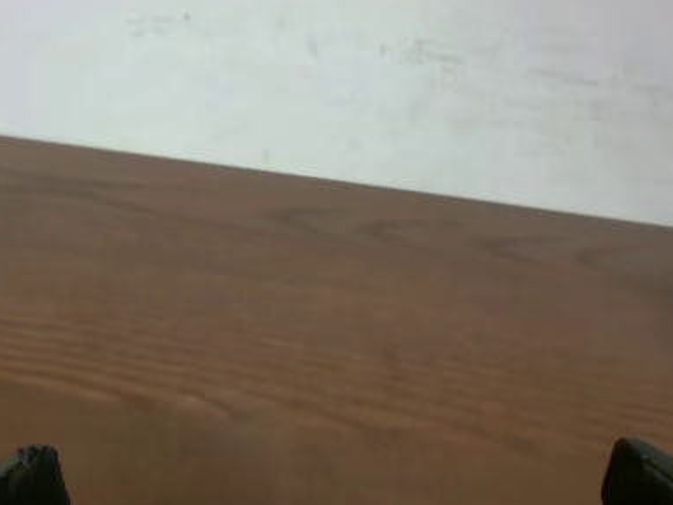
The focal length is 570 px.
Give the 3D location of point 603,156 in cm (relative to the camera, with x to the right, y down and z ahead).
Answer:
(27.5, -9.8, 59.4)

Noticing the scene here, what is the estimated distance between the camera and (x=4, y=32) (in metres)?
0.55

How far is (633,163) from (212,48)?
0.44 m

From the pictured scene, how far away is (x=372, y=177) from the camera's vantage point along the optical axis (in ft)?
2.01

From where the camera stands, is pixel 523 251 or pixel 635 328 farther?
pixel 523 251

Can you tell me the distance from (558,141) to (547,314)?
218 mm

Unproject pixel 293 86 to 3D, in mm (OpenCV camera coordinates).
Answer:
(-43, -163, 567)

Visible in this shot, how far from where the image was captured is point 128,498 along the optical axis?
0.27 meters

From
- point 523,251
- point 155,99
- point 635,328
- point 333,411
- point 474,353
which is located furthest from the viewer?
point 155,99

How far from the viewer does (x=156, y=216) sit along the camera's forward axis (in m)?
0.50

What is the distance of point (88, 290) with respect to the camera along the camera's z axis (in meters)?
0.40

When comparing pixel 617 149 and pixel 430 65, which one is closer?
pixel 430 65

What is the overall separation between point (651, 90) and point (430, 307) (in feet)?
1.08

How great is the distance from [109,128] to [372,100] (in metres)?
0.28

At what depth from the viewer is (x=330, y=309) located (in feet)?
1.37

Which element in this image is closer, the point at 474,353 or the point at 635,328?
the point at 474,353

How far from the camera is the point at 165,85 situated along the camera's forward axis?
1.875 feet

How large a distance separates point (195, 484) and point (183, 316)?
137mm

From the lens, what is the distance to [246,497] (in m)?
0.28

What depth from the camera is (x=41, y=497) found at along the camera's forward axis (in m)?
0.09

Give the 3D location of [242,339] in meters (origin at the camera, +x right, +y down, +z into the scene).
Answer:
(-0.063, 0.058, 0.376)

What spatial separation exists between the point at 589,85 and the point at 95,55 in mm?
484

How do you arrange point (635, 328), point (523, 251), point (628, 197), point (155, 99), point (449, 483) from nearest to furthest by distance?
point (449, 483)
point (635, 328)
point (523, 251)
point (155, 99)
point (628, 197)
